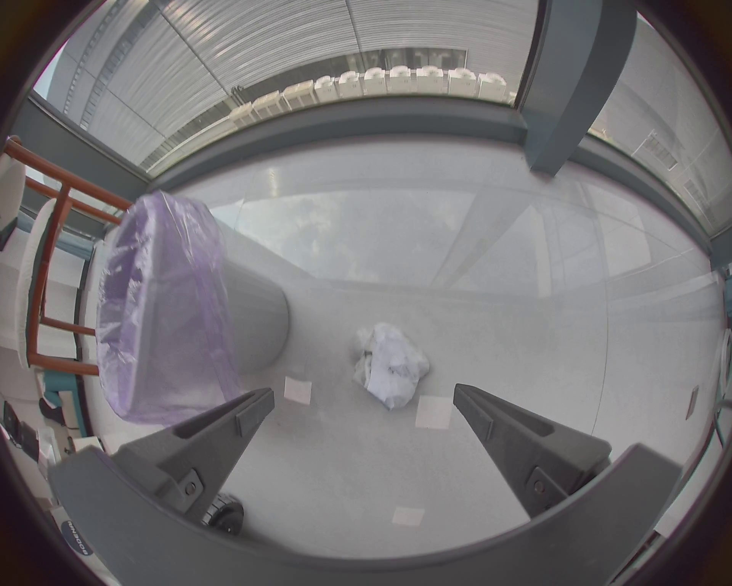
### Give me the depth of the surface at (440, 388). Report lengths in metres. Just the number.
0.257

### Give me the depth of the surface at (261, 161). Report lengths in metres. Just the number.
0.433

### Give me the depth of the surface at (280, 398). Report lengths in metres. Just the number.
0.300

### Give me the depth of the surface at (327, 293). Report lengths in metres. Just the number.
0.319

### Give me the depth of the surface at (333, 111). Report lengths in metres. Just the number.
0.352

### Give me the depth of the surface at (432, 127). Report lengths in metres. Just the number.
0.329

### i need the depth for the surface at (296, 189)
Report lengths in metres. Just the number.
0.380

